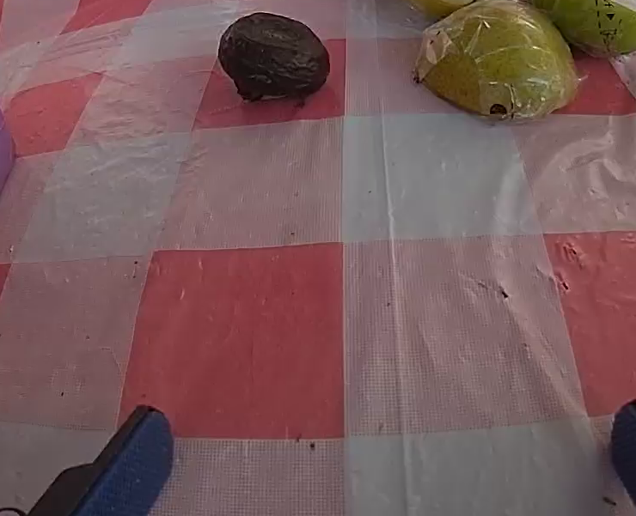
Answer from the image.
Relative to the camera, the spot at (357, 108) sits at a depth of 18 cm.
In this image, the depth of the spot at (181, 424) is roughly 12 cm.
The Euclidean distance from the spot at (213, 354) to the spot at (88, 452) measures 4 cm.
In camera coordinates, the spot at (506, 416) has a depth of 11 cm.
